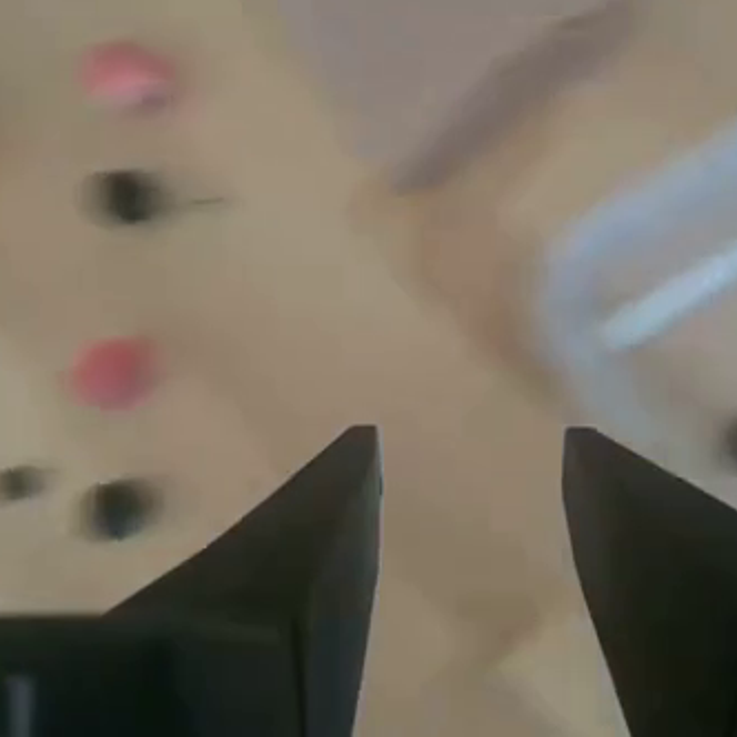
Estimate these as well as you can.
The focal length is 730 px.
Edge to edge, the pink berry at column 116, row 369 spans 35 mm.
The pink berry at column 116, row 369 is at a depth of 311 mm.
